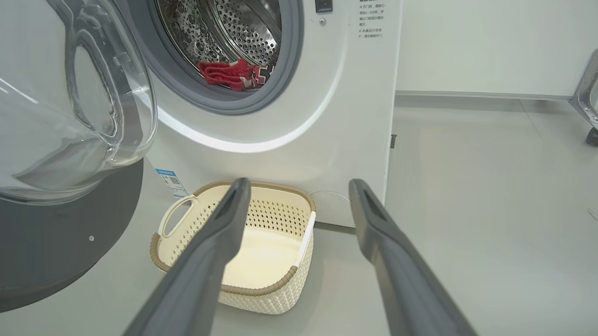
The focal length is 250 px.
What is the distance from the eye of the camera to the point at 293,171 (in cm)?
49.4

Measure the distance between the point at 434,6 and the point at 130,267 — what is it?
3.516 ft

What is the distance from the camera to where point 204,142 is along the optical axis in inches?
20.36

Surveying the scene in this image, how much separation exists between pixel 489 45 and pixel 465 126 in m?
0.240

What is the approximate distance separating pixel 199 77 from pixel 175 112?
86 mm

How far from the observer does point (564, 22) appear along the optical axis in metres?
0.679

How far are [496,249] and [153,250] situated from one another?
0.649 metres

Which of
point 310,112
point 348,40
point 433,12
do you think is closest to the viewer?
point 348,40

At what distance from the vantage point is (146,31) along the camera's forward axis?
431 millimetres

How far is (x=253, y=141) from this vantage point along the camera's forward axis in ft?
1.623

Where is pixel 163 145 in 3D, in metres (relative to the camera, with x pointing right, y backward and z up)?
(-0.304, -0.555, 0.052)

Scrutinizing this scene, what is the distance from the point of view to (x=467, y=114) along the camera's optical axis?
2.959 ft

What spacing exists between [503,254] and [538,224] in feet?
0.414

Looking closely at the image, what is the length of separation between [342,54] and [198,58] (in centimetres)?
33.6

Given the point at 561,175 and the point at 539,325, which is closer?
the point at 539,325

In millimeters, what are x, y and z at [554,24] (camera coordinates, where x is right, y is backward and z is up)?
(693, -688, 390)

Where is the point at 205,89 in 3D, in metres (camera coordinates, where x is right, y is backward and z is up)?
(-0.184, -0.495, 0.155)

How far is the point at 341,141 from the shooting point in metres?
0.424

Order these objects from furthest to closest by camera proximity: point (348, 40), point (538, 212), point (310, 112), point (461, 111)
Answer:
point (461, 111), point (538, 212), point (310, 112), point (348, 40)

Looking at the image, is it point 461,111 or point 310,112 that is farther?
point 461,111

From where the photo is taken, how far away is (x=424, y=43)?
2.682 ft

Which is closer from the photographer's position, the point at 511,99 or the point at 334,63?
the point at 334,63

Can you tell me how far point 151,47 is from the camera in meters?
0.439
